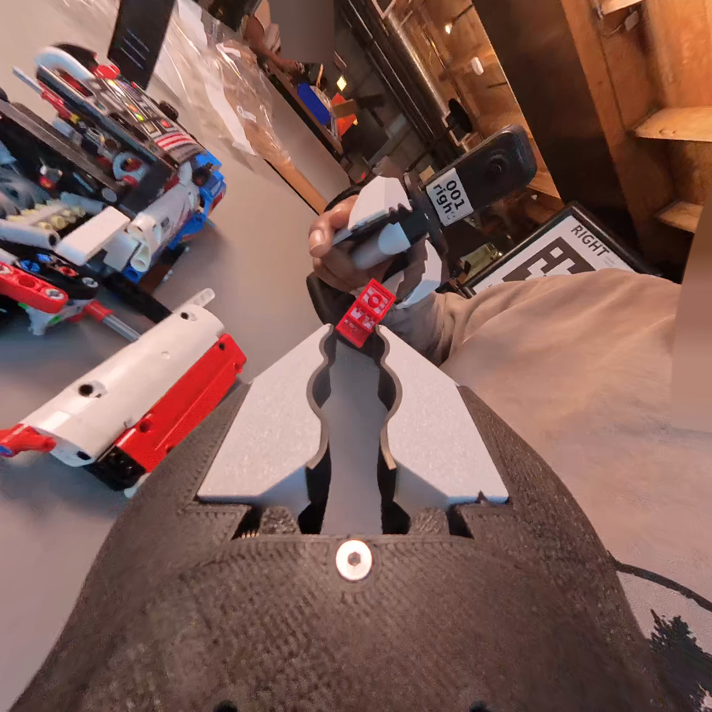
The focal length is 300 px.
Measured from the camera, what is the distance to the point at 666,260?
164.00 inches

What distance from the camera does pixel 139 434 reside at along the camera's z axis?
4.78 inches

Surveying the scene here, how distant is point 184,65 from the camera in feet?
1.186

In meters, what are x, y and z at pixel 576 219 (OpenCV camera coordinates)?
(0.506, -0.314, 0.686)

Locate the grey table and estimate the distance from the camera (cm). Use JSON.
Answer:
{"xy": [262, 239], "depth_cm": 36.3}

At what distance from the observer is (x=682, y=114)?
2.909 m

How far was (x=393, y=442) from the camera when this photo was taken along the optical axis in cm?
7.6

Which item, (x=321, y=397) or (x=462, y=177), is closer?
(x=321, y=397)

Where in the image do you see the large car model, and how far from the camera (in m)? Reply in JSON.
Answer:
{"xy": [96, 169], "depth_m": 0.138}

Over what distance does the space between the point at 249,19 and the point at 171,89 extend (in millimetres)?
2460

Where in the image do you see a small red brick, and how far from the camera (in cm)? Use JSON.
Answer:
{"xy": [365, 313], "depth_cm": 15.1}

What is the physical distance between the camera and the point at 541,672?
0.039 m

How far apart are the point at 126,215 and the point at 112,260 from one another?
0.024 meters

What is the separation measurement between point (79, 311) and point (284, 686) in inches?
6.33

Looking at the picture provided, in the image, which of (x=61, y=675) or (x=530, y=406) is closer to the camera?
(x=61, y=675)

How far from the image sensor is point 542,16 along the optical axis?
277.2 centimetres

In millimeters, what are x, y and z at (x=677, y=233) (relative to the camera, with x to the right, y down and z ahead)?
(4279, -1632, 3977)

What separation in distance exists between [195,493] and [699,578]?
0.245m

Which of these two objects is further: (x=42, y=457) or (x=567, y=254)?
(x=567, y=254)

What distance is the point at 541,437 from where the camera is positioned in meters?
0.231
